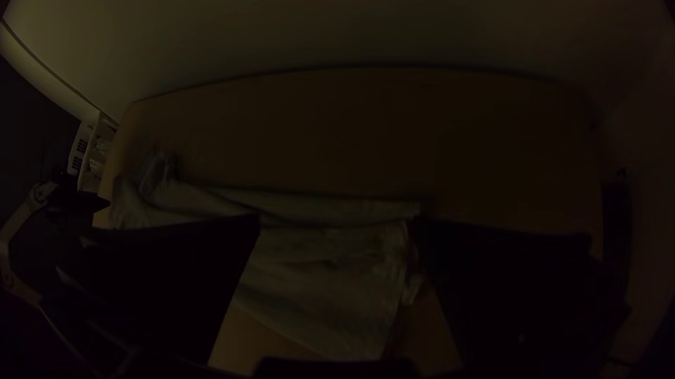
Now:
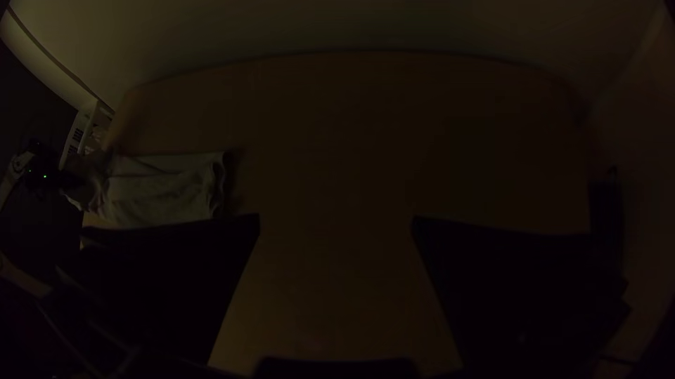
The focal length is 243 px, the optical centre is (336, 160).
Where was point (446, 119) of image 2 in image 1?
[467, 144]
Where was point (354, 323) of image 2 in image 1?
[374, 352]
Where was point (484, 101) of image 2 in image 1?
[505, 122]
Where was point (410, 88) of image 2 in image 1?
[430, 110]
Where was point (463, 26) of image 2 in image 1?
[482, 39]
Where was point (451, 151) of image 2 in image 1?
[473, 180]
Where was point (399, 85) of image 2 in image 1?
[418, 106]
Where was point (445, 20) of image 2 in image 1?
[464, 32]
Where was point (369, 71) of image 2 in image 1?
[386, 90]
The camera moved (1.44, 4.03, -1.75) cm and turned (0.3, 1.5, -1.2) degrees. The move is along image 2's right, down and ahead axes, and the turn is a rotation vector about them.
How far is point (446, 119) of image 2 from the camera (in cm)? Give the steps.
Match in image 1: (467, 144)
Lens distortion: too large to triangulate
Depth by eye ≈ 30.5 cm
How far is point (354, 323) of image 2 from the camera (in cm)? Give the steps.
Match in image 1: (374, 352)
Lens distortion: too large to triangulate
Depth by eye ≈ 23.4 cm
